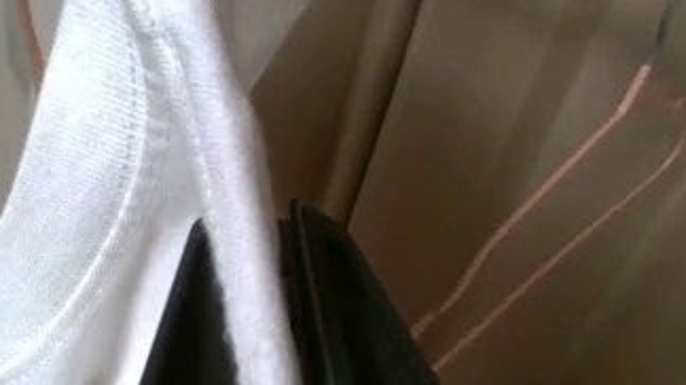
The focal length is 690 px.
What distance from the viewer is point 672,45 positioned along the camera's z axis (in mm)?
597

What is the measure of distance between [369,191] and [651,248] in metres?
0.310

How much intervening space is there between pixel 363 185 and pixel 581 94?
0.950 ft

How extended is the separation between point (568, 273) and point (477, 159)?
150mm

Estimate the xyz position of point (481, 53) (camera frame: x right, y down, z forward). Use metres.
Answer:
(0.132, -0.135, 0.720)

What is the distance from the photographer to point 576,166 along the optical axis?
67.6cm

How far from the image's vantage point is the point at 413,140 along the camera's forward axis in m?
0.797

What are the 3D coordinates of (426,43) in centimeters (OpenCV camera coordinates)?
(8.2, -15.2, 74.5)

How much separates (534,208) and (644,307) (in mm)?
138

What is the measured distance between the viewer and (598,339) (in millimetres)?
765

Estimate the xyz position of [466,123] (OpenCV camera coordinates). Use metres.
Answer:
(0.124, -0.069, 0.749)

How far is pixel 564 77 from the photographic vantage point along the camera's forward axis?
2.154ft

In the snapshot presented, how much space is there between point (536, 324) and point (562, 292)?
0.052 metres

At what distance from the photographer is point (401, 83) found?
2.554ft

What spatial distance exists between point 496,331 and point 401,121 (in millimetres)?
263

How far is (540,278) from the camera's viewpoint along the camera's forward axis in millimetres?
754

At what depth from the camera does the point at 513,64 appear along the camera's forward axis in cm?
70.4

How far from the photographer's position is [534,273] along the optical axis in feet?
2.474
